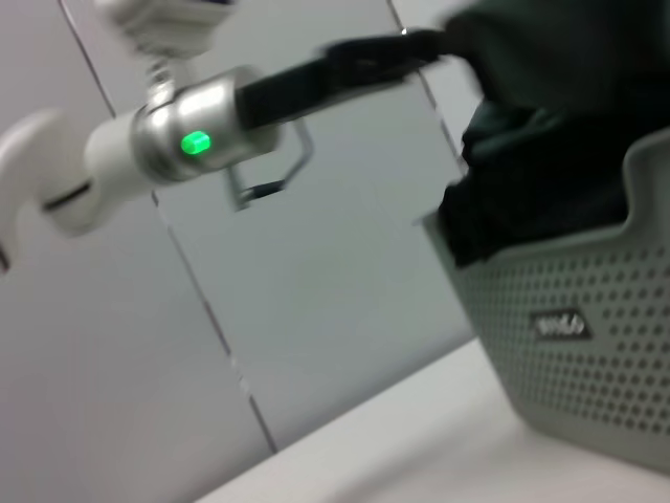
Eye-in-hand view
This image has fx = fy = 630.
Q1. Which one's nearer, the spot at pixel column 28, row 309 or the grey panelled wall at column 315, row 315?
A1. the spot at pixel column 28, row 309

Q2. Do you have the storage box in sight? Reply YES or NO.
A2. YES

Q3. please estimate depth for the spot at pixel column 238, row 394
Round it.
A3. 30in

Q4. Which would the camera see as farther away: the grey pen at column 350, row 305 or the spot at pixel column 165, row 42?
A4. not in frame

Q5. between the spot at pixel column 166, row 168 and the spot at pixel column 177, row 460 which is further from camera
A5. the spot at pixel column 177, row 460

